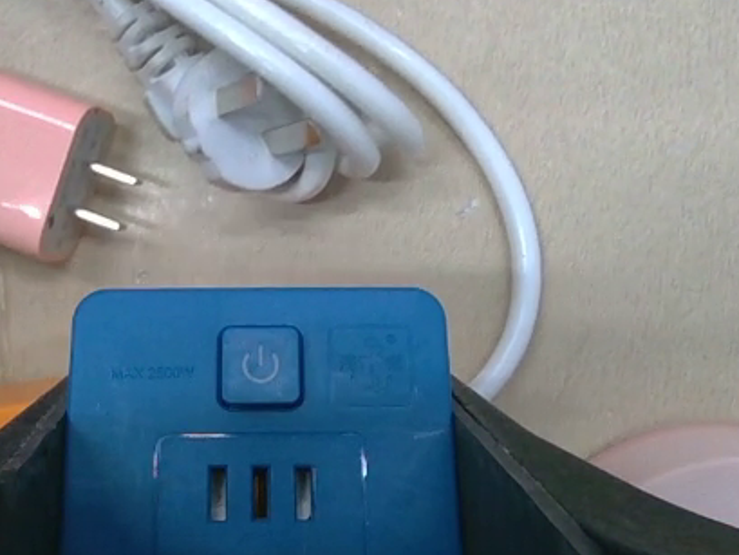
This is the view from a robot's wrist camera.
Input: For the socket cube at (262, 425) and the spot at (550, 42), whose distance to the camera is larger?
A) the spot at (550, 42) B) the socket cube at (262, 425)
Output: A)
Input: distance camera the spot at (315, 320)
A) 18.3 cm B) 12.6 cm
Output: B)
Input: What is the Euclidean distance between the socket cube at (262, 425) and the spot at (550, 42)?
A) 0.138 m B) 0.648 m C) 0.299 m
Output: A)
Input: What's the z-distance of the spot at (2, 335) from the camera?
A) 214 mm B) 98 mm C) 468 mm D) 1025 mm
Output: A)
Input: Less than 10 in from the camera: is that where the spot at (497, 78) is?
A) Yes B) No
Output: A)
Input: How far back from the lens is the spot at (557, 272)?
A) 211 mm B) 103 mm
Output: A)
